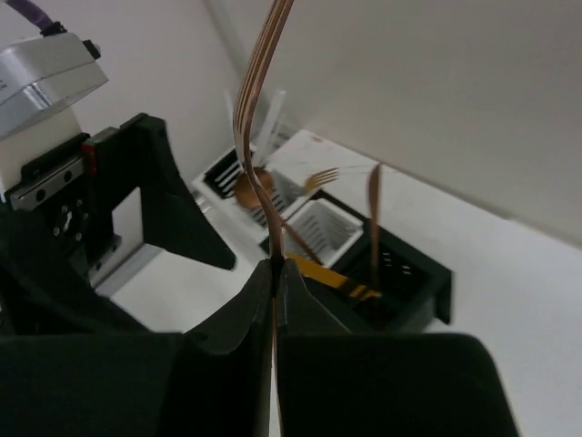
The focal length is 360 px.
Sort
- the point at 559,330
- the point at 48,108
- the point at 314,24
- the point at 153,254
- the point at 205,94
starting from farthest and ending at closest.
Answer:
the point at 205,94 > the point at 153,254 > the point at 314,24 > the point at 559,330 > the point at 48,108

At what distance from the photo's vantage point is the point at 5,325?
0.157 meters

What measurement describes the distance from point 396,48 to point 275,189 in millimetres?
236

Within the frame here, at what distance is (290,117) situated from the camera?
29.78 inches

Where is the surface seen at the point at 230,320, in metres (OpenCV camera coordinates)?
(-0.015, 0.024, 0.085)

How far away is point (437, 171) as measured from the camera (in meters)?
0.531

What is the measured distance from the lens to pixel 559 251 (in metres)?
0.435

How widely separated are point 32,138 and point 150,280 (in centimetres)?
50.5

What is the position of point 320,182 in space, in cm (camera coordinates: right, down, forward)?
(3.3, -4.5, 42.6)

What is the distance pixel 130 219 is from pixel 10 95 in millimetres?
655

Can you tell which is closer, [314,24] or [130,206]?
[314,24]

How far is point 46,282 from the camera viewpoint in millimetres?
148

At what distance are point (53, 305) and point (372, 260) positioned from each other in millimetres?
297

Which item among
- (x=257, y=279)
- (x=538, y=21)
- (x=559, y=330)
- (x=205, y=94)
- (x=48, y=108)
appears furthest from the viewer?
(x=205, y=94)

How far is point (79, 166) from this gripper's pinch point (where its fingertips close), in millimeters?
128

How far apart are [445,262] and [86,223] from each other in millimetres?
421

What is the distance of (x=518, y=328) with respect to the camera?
0.401 m

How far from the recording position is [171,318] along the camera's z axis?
0.567 meters

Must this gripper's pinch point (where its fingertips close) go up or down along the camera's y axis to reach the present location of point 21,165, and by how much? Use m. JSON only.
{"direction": "up", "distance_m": 0.045}

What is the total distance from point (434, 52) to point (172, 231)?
32.9 cm

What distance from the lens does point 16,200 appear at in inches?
6.26

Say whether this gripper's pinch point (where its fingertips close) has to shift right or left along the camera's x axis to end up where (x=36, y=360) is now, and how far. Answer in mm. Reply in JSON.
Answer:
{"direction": "left", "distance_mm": 18}

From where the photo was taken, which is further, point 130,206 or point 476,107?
point 130,206

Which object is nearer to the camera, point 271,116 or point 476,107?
point 476,107

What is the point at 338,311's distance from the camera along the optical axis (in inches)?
13.47

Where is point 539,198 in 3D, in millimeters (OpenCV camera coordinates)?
(295, -27, 424)

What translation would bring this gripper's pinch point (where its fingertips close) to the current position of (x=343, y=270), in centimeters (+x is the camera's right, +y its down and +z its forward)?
(5.8, 3.2, 22.4)
